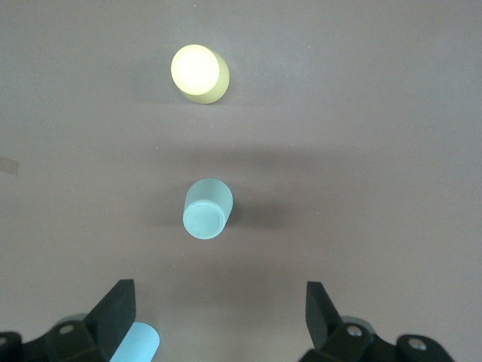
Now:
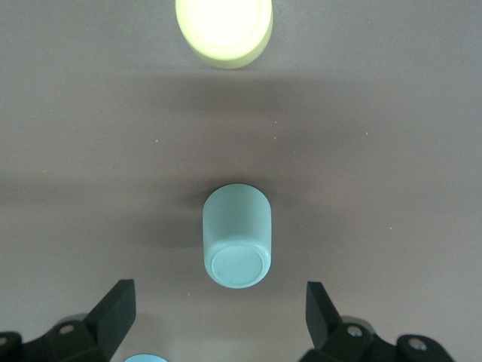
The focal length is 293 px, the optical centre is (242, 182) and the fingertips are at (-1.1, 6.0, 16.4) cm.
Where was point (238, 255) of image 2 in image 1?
[204, 213]
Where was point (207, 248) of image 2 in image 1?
[185, 210]
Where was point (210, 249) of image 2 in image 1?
[186, 209]
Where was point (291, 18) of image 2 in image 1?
[240, 75]
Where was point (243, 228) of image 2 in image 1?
[208, 196]
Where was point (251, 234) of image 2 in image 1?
[212, 199]
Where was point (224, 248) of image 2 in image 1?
[195, 208]
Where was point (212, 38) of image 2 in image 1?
[188, 84]
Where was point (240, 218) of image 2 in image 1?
[207, 192]
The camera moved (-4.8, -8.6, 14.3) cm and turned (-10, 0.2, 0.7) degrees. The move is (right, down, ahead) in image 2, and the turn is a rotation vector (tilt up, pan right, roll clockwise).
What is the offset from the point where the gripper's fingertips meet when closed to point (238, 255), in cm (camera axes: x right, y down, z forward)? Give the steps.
In image 1: (204, 213)
Lens distortion: small
Corrected for the turn = (204, 213) rotated by (10, -0.2, -0.7) degrees = (203, 162)
Disparity in y = 162 - 255 = -93 px
Pixels from centre = 162 - 182 = -20 px
Depth = (focal length · move down - pixels from centre · move ahead) / disparity = (293 · (-8.6) - (-20) · 14.3) / (-93) = (-2519.8 - (-286)) / (-93) = -2233.8 / (-93) = 24.0 cm
Right of the camera = (x - centre x) · depth / focal length = (238 - 242) · 24.0 / 293 = -0.3 cm
Down from the camera = (y - centre y) · depth / focal length = (255 - 182) · 24.0 / 293 = 6.0 cm
From the fingertips = (right, down, depth) - fingertips = (-0.3, 6.0, 24.0) - (-1.1, 6.0, 16.4) = (0.8, 0.0, 7.6) cm
Would closing now pinch that exact spot? no
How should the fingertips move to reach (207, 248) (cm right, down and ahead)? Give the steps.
In image 1: (185, 210)
Lens distortion: small
Corrected for the turn = (185, 210) rotated by (10, -0.2, -0.7) degrees = (184, 159)
Disparity in y = 159 - 248 = -89 px
Pixels from centre = 159 - 182 = -23 px
Depth = (focal length · move down - pixels from centre · move ahead) / disparity = (293 · (-8.6) - (-23) · 14.3) / (-89) = (-2519.8 - (-328.9)) / (-89) = -2190.9 / (-89) = 24.6 cm
Right of the camera = (x - centre x) · depth / focal length = (207 - 242) · 24.6 / 293 = -2.9 cm
Down from the camera = (y - centre y) · depth / focal length = (248 - 182) · 24.6 / 293 = 5.5 cm
From the fingertips = (right, down, depth) - fingertips = (-2.9, 5.5, 24.6) - (-1.1, 6.0, 16.4) = (-1.8, -0.5, 8.2) cm
Would closing now pinch that exact spot? no
